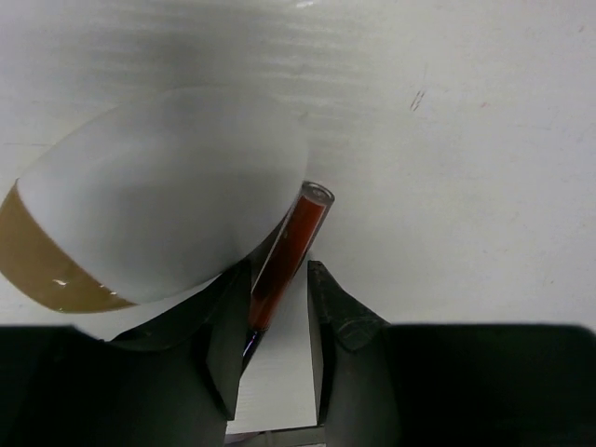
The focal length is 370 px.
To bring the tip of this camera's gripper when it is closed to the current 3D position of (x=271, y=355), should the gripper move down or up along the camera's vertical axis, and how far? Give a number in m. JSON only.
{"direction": "down", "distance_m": 0.047}

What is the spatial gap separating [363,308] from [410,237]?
72 mm

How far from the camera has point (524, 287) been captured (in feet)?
0.614

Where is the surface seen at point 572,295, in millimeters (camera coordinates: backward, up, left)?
(-199, -38, -155)

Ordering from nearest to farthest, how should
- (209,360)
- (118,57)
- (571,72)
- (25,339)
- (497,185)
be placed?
(25,339)
(209,360)
(118,57)
(571,72)
(497,185)

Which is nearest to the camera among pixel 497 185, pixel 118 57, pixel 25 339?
pixel 25 339

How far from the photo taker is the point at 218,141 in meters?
0.099

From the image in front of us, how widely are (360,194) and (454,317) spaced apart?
9.9 cm

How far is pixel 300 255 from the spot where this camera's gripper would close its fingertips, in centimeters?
1.3

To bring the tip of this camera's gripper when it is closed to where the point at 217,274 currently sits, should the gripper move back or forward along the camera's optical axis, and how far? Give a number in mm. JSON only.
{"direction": "back", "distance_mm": 20}

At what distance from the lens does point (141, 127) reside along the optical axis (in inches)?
3.75

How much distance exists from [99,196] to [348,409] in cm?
8.1

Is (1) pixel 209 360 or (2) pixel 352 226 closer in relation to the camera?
(1) pixel 209 360

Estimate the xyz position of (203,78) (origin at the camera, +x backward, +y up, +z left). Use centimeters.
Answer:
(-10.7, 4.4, 2.6)

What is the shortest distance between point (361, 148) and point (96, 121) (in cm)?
8.5

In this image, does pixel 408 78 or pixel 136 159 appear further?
pixel 408 78

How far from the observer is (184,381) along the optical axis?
6.2 centimetres

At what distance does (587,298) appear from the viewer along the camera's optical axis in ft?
0.663

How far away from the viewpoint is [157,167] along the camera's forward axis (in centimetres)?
9.7

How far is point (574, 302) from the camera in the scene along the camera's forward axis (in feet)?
0.664

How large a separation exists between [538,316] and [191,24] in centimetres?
22.3

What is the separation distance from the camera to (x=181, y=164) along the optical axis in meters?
0.099

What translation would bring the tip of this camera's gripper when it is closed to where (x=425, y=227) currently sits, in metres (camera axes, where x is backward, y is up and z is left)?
(-0.004, 0.016, -0.062)

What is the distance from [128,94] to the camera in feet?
0.349

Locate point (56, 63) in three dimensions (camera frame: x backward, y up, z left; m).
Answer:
(-0.099, 0.045, 0.064)

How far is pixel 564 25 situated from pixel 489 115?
0.108 ft

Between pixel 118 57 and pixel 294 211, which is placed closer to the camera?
pixel 118 57
